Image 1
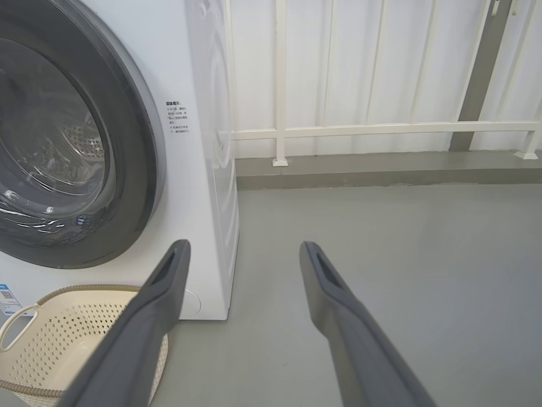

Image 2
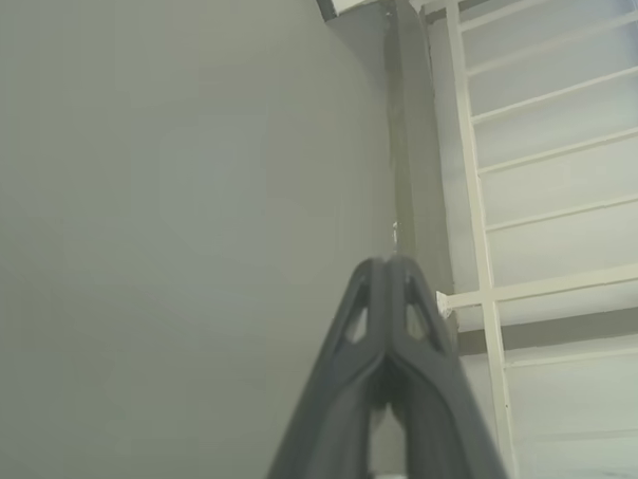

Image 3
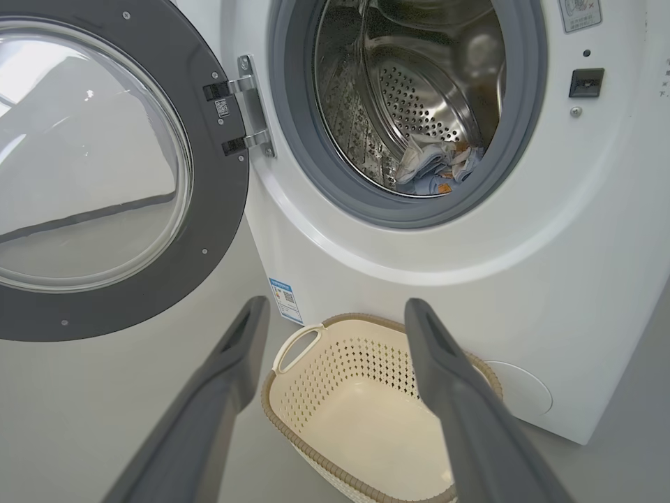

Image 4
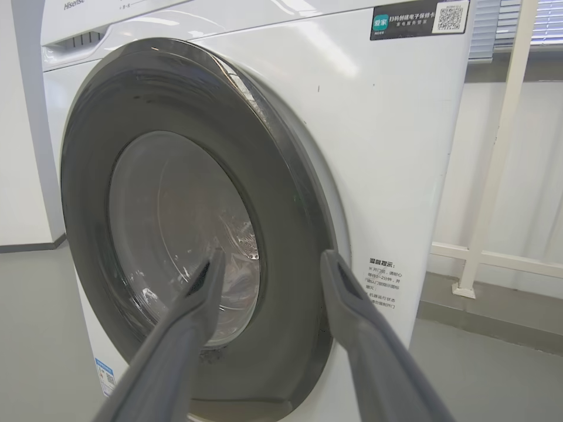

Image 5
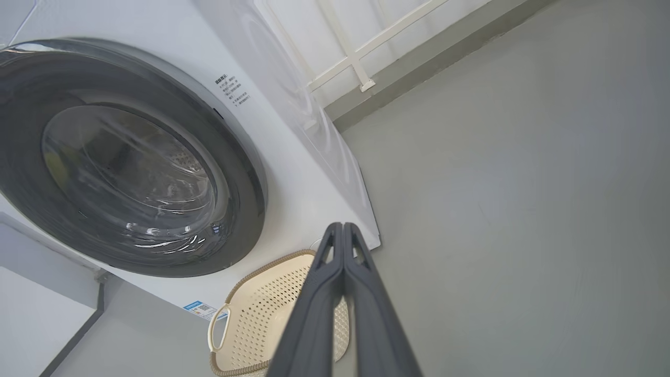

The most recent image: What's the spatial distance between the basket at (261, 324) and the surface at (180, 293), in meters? 0.226
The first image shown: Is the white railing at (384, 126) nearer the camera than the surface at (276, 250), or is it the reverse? surface at (276, 250)
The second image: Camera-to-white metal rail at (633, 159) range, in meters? 1.058
